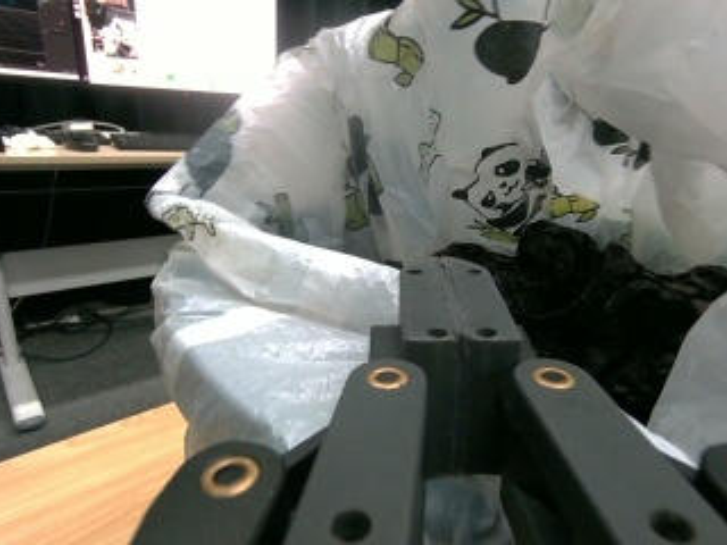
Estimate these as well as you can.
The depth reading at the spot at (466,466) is 0.3 ft.
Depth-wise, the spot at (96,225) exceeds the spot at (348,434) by 5.7 ft.
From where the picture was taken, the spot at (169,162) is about 4.5 ft away.
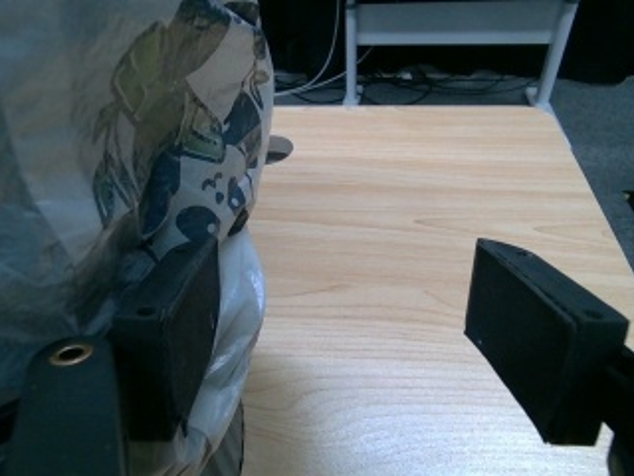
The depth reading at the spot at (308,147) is 1.2 ft.
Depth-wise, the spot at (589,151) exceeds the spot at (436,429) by 4.1 ft.
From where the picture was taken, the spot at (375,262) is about 0.9 ft away.
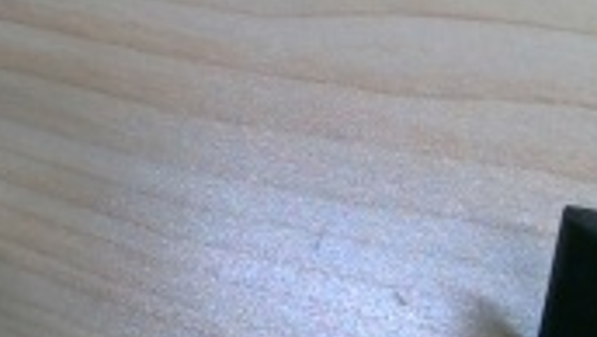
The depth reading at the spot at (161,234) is 0.3 ft.
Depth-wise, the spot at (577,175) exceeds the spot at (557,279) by 0.1 ft.
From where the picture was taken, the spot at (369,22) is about 0.4 ft away.
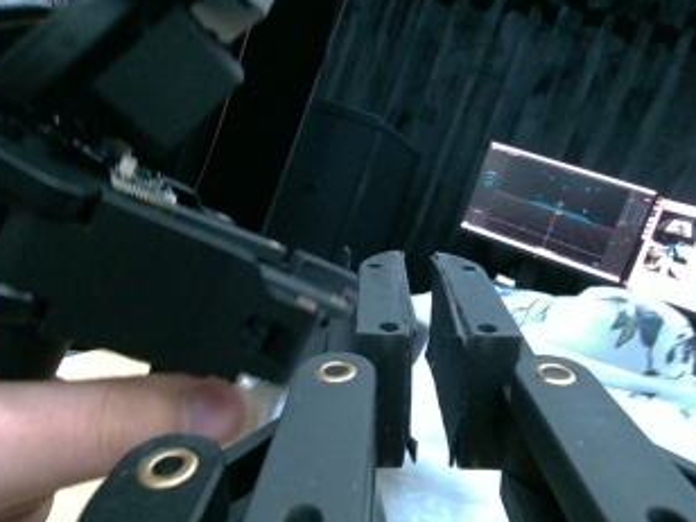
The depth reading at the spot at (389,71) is 7.4 ft.
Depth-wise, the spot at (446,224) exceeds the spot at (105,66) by 6.7 ft.
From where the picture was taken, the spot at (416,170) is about 7.1 ft away.
